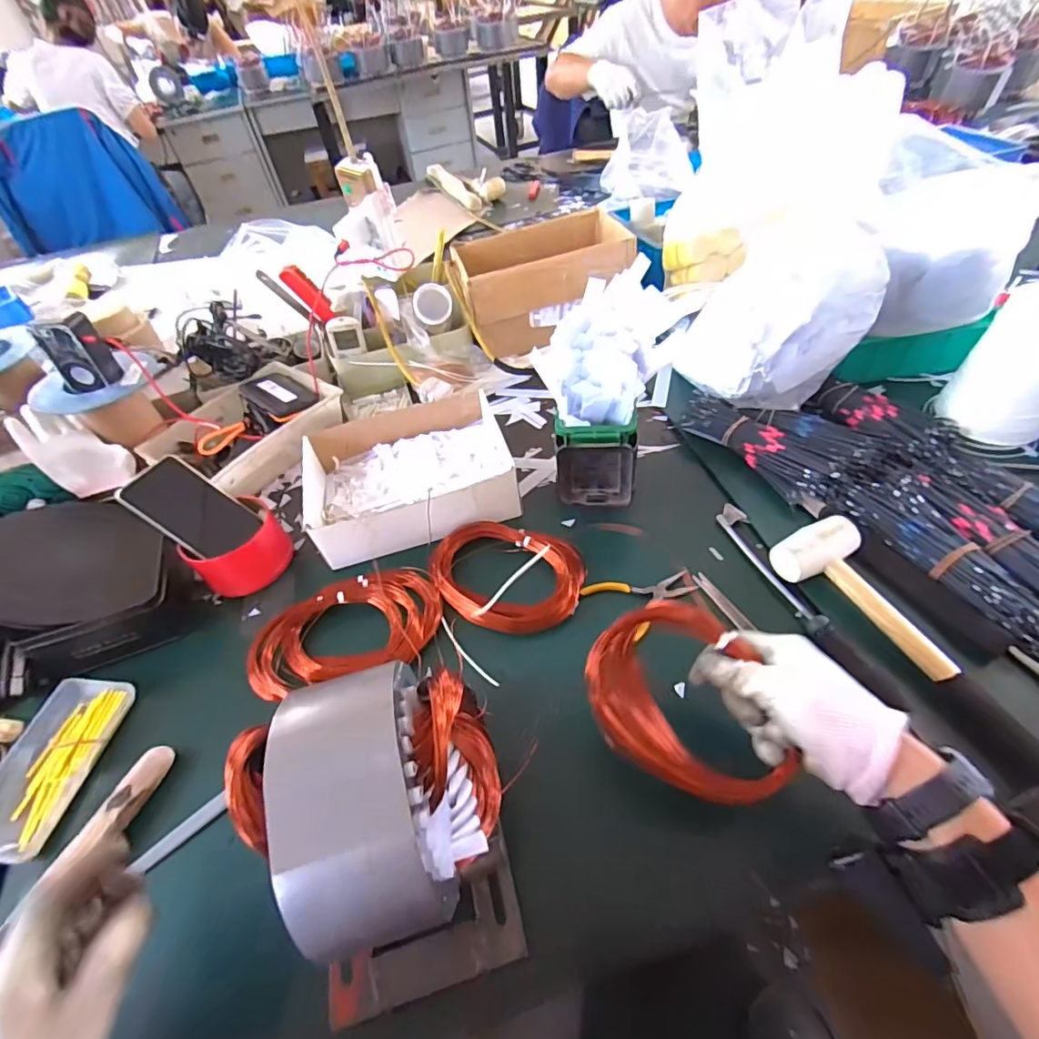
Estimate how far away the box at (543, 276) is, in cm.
87.1
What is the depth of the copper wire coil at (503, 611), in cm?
56.4
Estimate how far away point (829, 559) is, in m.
0.469
